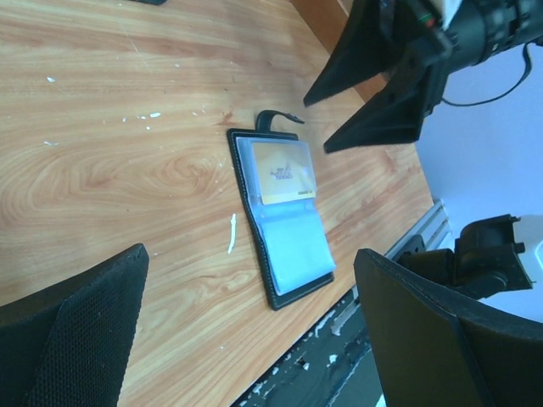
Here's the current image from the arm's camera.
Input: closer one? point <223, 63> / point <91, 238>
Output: Point <91, 238>.
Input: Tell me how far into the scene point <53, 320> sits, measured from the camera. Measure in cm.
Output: 7.7 centimeters.
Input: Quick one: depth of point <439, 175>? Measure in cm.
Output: 77.8 centimeters.
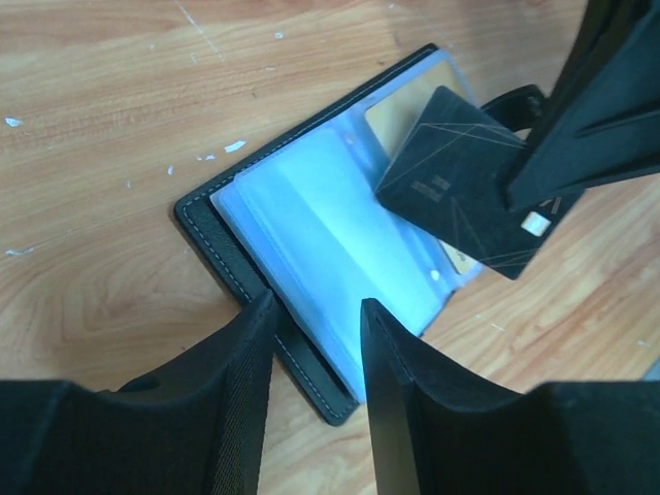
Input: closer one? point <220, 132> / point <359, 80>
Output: Point <220, 132>.
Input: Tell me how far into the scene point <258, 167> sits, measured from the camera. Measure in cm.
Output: 15.9 centimeters.
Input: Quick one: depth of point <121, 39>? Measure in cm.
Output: 15.2 centimeters.
